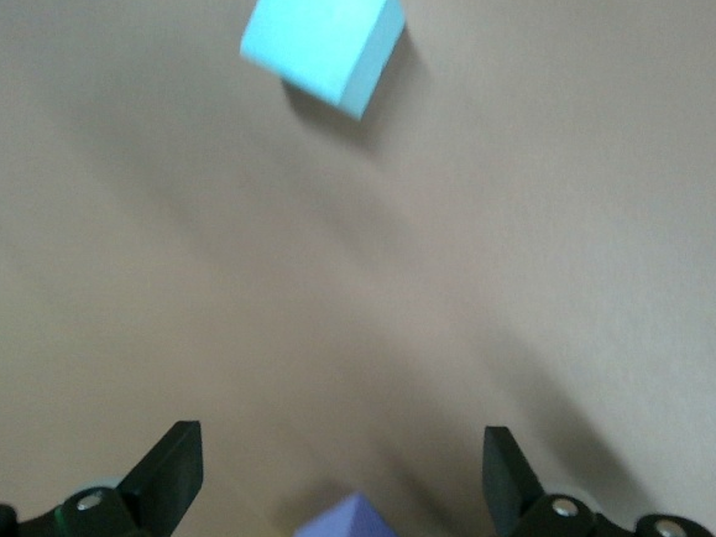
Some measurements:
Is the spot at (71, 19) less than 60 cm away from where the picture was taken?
Yes
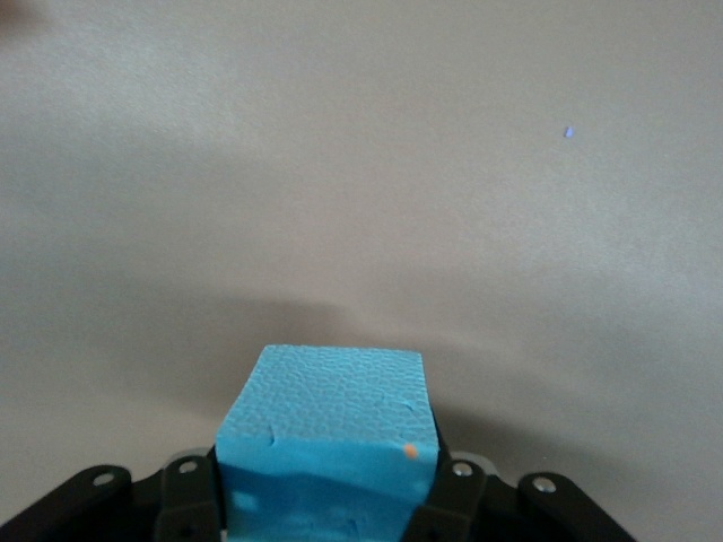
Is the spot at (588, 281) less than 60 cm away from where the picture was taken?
Yes
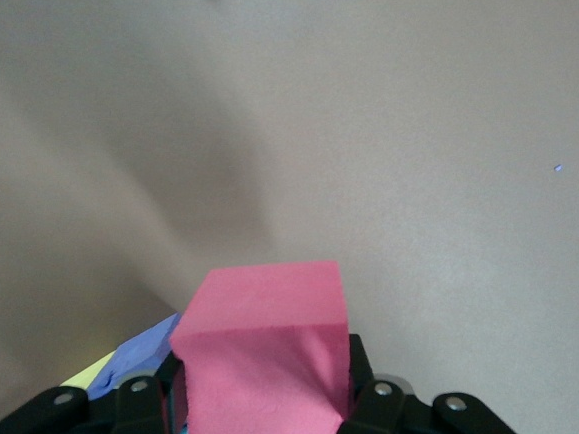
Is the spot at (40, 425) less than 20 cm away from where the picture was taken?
Yes
